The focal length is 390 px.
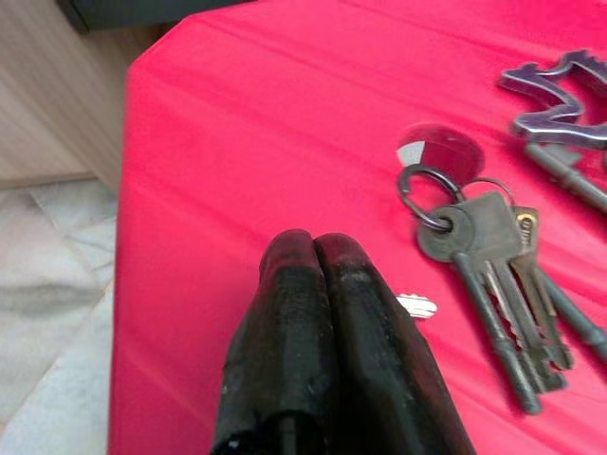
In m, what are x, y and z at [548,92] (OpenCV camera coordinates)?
(0.096, -0.051, 0.148)

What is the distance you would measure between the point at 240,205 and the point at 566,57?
0.15m

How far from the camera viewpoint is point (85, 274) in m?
0.64

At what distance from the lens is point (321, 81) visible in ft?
0.55

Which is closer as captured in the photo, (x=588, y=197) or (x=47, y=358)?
(x=588, y=197)

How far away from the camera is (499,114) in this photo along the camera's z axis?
15.2 cm

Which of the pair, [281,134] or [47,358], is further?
[47,358]

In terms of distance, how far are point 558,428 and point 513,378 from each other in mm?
15

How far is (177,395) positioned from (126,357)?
0.02 m

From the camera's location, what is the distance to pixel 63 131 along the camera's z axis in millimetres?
529

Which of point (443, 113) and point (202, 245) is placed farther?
point (443, 113)

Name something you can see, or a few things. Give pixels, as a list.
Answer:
- silver animal-shaped keyring [554,85]

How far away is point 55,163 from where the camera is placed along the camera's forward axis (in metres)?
0.59

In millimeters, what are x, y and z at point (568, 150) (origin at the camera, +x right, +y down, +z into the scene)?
(95, -25, 134)

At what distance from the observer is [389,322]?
6.2 centimetres

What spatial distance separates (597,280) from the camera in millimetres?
113

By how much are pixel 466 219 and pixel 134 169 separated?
12.5 centimetres

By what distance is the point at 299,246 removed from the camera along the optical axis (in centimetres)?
8.6
